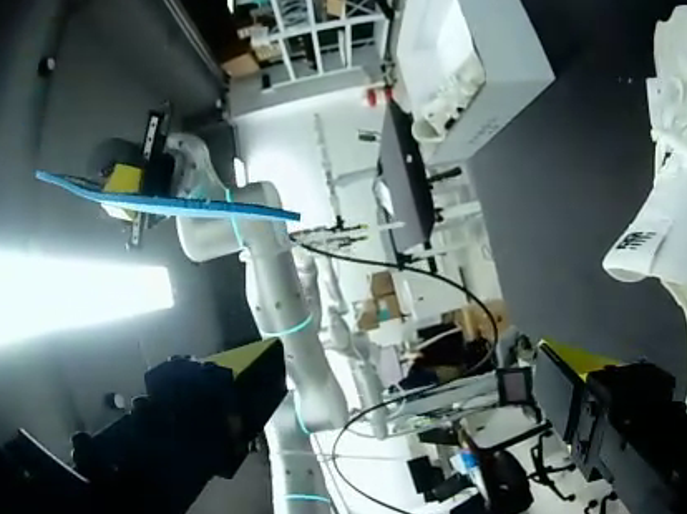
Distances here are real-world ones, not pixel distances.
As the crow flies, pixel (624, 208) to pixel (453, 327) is 4.24 meters.
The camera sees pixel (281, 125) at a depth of 4.83 meters.
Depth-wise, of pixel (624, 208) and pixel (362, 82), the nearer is pixel (624, 208).
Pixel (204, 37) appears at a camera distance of 3.82 meters.
